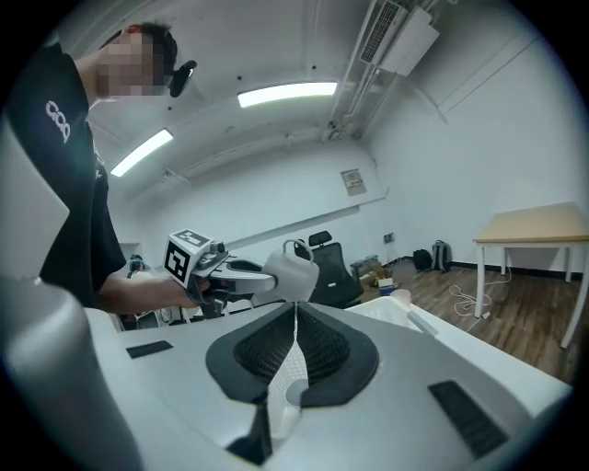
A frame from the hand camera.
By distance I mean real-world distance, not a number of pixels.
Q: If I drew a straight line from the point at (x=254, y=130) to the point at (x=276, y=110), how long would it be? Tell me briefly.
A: Roughly 0.54 m in a straight line.
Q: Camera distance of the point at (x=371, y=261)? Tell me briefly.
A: The camera is 2.48 m from the point at (x=371, y=261).
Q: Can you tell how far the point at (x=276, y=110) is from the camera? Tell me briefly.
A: Depth: 1.90 m.
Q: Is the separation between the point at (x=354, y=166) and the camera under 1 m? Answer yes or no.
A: No.
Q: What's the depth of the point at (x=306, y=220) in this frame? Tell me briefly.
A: Maybe 2.67 m.
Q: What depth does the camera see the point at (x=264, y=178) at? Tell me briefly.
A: The point at (x=264, y=178) sits about 2.60 m away.
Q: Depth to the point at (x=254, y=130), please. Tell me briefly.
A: 2.18 m from the camera.
